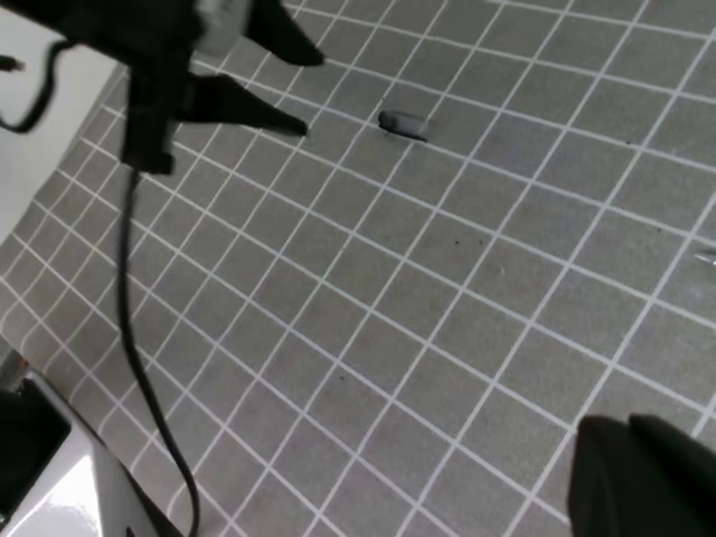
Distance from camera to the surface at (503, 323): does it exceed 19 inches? nope
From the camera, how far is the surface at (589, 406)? 13.2 inches
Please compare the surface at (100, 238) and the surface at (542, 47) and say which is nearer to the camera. the surface at (542, 47)
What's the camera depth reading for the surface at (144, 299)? 20.2 inches
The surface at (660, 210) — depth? 14.1 inches
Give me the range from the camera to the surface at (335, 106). 19.4 inches
